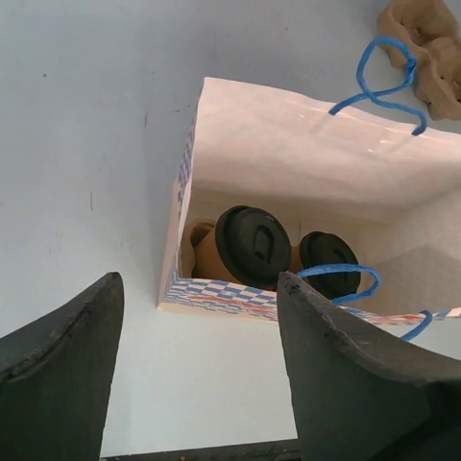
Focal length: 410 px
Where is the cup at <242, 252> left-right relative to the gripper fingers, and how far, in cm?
Right: 3.8 cm
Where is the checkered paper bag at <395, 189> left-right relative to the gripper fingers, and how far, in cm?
Right: 21.0 cm
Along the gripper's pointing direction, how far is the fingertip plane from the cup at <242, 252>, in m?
0.149 m
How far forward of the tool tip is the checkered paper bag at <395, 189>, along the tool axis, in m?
0.237 m
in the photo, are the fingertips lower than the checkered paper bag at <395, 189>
Yes
